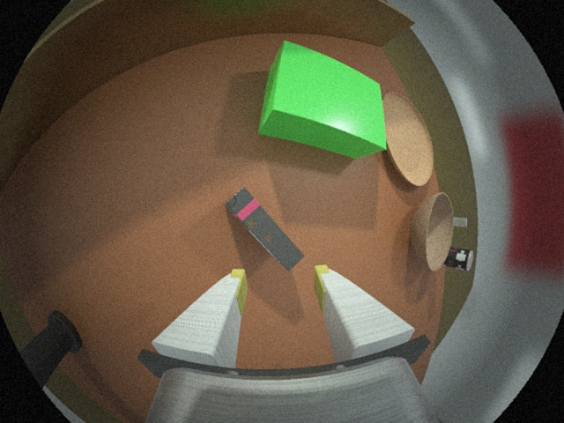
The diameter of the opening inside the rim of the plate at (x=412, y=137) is 220 millimeters.
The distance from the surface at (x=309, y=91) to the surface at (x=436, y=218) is 443 millimeters.
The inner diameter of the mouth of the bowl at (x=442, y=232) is 173 millimeters.
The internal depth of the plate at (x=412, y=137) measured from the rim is 24 millimeters.
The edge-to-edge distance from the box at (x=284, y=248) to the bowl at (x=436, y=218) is 266 millimeters.
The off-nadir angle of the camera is 19 degrees.
